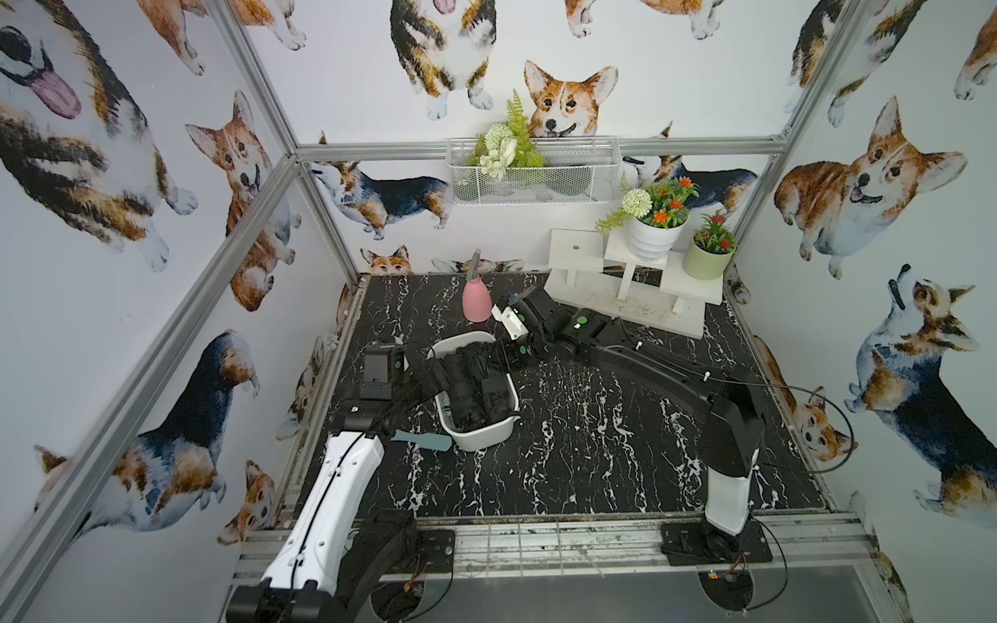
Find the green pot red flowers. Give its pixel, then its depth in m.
(708, 254), 0.942 m
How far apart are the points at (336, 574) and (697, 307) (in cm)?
104.2
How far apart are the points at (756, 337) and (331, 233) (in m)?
1.262
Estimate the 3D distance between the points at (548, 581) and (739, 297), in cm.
96.0
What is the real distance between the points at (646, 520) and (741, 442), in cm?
41.7
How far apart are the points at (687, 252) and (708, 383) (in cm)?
57.6
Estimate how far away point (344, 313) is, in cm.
121.0
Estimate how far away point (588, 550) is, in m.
0.762
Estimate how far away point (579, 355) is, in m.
0.595
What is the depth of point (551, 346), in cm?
60.7
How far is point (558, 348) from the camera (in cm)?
59.5
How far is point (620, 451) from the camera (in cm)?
87.9
